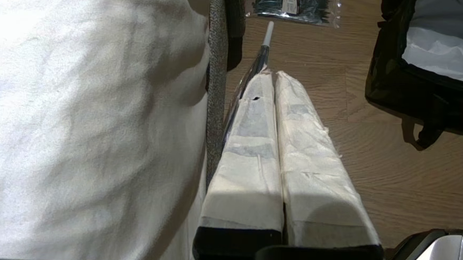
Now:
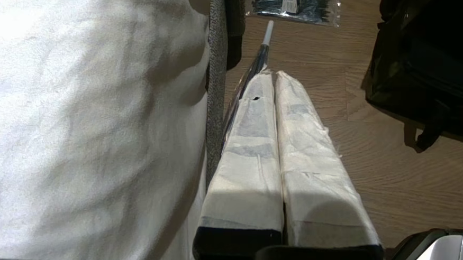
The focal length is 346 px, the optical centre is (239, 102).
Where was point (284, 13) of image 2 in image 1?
[284, 14]
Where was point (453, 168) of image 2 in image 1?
[453, 168]
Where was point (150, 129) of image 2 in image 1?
[150, 129]
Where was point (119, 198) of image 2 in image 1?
[120, 196]
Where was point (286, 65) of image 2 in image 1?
[286, 66]
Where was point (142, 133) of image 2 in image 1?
[142, 133]
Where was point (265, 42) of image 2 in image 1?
[265, 42]
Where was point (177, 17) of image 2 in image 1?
[177, 18]
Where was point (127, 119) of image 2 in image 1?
[127, 118]
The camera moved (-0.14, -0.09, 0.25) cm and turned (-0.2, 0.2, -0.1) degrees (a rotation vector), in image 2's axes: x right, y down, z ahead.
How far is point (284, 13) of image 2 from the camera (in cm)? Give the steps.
Same point in image 1: (284, 14)
Lens distortion: small
Corrected for the turn = (284, 14) rotated by (0.2, -0.2, 0.1) degrees = (283, 13)
Parallax in x = 283 - 284 = -1 px, too small to triangulate
Depth ≈ 82.1 cm
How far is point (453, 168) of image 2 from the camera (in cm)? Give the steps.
Same point in image 1: (453, 168)
Lens distortion: small
Corrected for the turn = (453, 168) rotated by (0.2, -0.2, 0.1) degrees = (451, 167)
Parallax in x = 451 - 453 = -2 px, too small to triangulate
Depth ≈ 69.3 cm
